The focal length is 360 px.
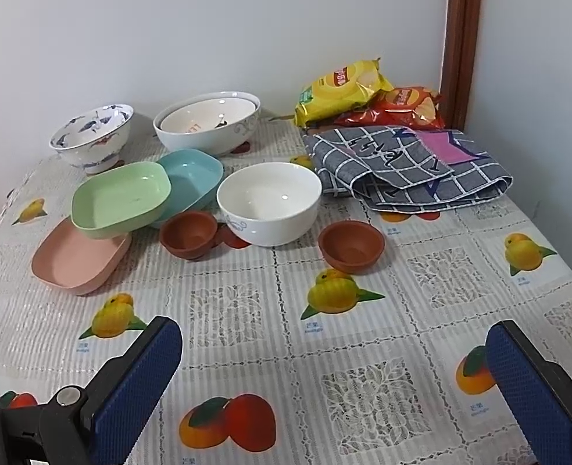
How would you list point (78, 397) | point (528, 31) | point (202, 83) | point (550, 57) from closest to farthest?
point (78, 397)
point (550, 57)
point (528, 31)
point (202, 83)

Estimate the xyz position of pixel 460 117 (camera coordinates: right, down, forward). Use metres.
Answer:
(0.399, -0.266, 0.727)

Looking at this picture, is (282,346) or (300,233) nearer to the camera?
(282,346)

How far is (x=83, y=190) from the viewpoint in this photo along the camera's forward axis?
455 mm

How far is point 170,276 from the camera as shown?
15.85 inches

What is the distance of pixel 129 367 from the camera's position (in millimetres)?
85

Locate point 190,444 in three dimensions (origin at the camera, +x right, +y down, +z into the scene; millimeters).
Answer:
(-85, 176, 254)

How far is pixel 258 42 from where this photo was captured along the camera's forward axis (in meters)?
0.64

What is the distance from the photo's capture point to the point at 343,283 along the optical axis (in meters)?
0.38

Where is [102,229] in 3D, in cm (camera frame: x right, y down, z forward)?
(-21.8, -0.1, 38.5)

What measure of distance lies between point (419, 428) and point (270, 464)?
0.12m

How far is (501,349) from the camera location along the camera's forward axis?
0.09 meters

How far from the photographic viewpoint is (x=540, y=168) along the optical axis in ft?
1.67

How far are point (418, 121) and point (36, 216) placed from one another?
0.68 meters

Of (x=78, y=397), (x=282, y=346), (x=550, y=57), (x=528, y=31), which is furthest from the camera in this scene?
(x=528, y=31)

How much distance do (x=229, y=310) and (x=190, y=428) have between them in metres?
0.13

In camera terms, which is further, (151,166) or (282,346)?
(151,166)

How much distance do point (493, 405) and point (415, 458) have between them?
0.279 feet

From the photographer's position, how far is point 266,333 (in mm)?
335

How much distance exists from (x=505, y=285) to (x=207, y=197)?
0.38m

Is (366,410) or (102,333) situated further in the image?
(102,333)

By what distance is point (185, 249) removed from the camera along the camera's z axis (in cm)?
39.3

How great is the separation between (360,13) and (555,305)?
63.1cm
